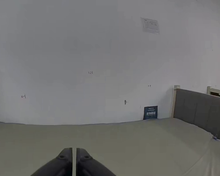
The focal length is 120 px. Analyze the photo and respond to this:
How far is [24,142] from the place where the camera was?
2.060 feet

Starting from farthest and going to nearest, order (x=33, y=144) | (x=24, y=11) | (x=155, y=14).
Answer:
(x=155, y=14), (x=24, y=11), (x=33, y=144)

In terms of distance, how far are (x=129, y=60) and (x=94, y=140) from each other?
0.790m

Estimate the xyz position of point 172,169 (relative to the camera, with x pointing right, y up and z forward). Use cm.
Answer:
(34.2, -38.0, 49.9)

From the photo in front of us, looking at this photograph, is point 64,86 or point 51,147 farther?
point 64,86

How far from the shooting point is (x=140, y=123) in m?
1.134

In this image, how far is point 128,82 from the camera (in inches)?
47.43

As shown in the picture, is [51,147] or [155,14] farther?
[155,14]

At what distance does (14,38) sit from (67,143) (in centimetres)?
105.6

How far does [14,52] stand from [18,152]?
2.930 ft

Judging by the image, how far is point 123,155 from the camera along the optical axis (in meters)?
0.631

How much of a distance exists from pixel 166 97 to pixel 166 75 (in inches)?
9.28

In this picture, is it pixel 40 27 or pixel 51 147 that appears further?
pixel 40 27

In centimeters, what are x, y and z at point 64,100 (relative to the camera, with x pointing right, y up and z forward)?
(-39.9, -10.8, 105.5)

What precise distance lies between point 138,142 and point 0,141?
95.3cm

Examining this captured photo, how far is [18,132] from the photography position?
0.738m

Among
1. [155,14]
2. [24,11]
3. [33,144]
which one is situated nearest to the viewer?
[33,144]

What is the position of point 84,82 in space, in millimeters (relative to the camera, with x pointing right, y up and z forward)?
(-228, 45, 1090)

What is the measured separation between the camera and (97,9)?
1.066m

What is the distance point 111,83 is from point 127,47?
0.384 metres

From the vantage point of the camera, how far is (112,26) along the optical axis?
1.121 meters

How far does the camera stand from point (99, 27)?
1.088 meters

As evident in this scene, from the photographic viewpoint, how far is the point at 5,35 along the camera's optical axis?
0.841 metres
